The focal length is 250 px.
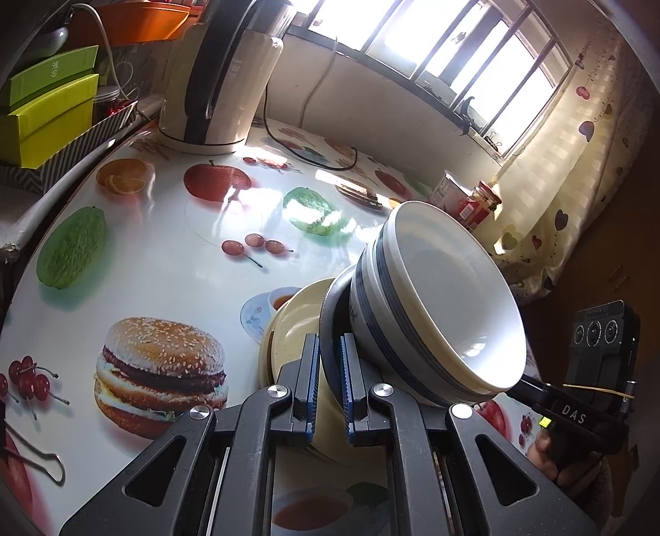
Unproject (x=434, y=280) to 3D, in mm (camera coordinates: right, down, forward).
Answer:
(67, 3, 150)

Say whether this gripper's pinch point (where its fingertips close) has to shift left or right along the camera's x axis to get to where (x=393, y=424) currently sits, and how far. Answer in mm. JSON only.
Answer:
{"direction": "right", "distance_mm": 19}

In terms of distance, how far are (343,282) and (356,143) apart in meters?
0.546

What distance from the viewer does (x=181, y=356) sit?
5.55 inches

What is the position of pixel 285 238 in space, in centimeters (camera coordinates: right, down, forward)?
(-4.3, -3.8, 25.2)

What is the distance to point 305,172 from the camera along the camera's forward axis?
0.359 m

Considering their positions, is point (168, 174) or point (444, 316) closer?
point (444, 316)

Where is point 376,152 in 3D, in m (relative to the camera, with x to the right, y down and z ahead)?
(0.123, -0.317, 0.585)

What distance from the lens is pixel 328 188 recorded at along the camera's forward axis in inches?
14.15

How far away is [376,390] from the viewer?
76 mm

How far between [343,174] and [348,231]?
6.47 inches

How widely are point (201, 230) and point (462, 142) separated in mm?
698

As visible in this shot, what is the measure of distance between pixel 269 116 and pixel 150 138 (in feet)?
1.005

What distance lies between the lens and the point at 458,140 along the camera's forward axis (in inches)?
22.23

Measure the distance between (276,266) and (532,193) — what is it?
0.699 metres

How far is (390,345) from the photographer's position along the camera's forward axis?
0.092 m

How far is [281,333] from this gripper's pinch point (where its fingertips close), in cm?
3.4

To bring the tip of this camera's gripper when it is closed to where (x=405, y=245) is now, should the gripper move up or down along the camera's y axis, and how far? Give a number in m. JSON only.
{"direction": "up", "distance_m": 0.053}

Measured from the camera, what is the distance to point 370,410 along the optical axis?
7.2 centimetres

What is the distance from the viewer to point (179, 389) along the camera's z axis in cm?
12.8

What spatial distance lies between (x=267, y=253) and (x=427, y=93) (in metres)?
0.574

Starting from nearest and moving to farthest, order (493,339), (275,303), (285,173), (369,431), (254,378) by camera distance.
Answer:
(369,431), (493,339), (254,378), (275,303), (285,173)

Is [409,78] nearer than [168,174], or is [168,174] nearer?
[168,174]

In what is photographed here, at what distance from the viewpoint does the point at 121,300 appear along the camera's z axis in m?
0.137

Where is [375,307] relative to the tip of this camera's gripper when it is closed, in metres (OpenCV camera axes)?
(0.018, -0.023, -0.035)

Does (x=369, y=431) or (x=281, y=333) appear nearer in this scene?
(x=369, y=431)

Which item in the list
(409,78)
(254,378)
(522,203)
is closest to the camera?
(254,378)
